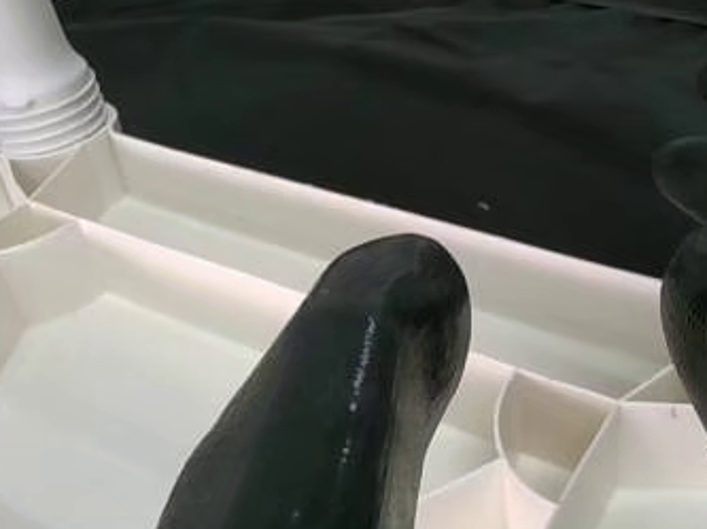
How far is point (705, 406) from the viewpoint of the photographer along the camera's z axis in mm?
87

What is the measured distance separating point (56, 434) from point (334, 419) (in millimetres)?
261

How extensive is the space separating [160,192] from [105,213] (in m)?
0.03

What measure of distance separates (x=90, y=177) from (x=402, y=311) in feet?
1.04

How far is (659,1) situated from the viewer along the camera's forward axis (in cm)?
49.7

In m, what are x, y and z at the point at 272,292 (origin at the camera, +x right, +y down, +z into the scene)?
(-0.026, 0.009, 0.299)

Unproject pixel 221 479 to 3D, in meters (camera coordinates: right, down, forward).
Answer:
(-0.009, 0.015, 0.065)

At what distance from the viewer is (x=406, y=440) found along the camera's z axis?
0.237 ft

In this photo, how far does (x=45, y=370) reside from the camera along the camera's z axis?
32.9 cm

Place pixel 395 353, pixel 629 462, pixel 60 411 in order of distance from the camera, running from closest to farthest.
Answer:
1. pixel 395 353
2. pixel 629 462
3. pixel 60 411

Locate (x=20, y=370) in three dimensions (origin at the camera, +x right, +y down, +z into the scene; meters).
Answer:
(-0.117, 0.037, 0.330)

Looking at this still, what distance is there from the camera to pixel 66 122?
0.36 m

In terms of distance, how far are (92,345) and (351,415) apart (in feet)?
0.95

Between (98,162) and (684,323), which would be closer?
(684,323)

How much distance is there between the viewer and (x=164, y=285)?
334 mm

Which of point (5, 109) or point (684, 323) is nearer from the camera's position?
point (684, 323)

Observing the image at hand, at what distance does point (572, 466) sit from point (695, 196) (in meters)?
0.09

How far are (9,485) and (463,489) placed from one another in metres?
0.15

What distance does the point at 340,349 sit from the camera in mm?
73

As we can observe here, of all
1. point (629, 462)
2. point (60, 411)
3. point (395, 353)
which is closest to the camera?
point (395, 353)

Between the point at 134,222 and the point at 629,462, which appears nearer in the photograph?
the point at 629,462

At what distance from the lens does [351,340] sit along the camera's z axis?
74mm

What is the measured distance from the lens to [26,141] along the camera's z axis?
36.2 cm
